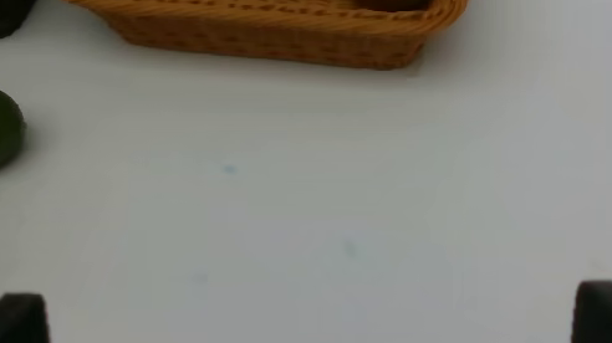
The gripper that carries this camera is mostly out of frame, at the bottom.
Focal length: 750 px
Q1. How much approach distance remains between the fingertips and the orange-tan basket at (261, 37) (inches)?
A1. 17.1

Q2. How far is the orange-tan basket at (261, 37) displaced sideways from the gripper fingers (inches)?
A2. 0.8 to the left

